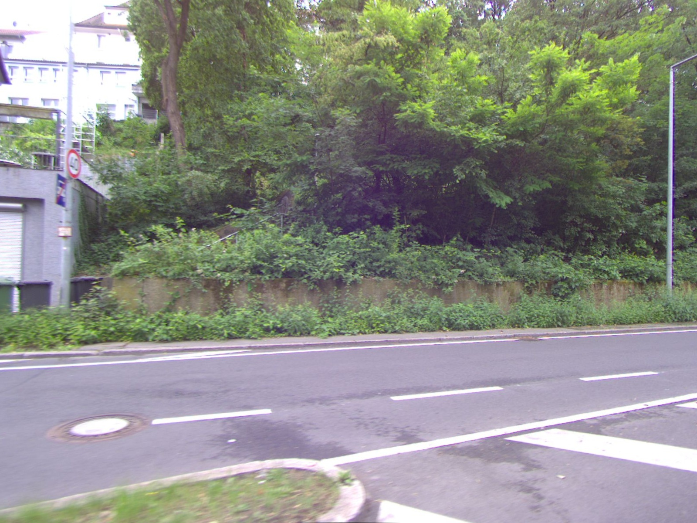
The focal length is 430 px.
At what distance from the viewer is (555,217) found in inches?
646

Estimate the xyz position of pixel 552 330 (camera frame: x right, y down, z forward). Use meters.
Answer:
(5.05, 1.63, 10.62)

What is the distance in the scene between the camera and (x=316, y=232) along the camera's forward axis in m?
12.3

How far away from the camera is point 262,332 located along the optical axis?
9.27 metres

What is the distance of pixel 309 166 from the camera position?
38.3 ft

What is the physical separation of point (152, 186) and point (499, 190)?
11572 millimetres

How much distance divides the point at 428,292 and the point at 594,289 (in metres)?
6.26

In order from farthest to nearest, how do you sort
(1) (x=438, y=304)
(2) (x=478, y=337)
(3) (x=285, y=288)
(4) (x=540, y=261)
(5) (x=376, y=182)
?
1. (5) (x=376, y=182)
2. (4) (x=540, y=261)
3. (1) (x=438, y=304)
4. (3) (x=285, y=288)
5. (2) (x=478, y=337)

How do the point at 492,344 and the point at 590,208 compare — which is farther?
the point at 590,208

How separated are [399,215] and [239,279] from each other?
611cm

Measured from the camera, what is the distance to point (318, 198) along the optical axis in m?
13.6

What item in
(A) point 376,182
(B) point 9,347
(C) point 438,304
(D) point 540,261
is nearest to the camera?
(B) point 9,347

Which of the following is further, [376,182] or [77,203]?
[376,182]

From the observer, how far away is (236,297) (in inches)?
386

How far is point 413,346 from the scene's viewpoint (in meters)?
8.48

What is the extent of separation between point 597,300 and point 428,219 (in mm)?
5789

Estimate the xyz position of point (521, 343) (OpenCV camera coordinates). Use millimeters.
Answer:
(3620, 1638, 8955)

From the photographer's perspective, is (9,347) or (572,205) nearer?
(9,347)

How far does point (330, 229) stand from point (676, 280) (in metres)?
12.6

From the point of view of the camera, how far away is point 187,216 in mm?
15306

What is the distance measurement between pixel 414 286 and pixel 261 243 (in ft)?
13.7

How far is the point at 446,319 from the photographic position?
11059 mm

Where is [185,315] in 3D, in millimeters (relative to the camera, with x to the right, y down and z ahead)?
(-3381, 1074, 8894)
